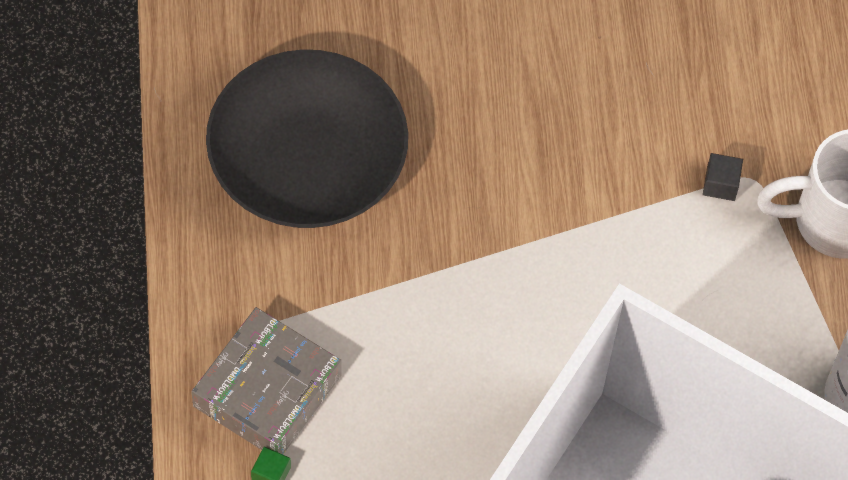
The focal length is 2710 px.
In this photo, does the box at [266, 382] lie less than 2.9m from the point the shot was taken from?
yes
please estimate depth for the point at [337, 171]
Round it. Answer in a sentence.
In camera coordinates, the point at [337, 171] has a depth of 2.1m.
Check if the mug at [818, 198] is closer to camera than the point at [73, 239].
yes
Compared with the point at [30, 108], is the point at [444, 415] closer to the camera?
yes
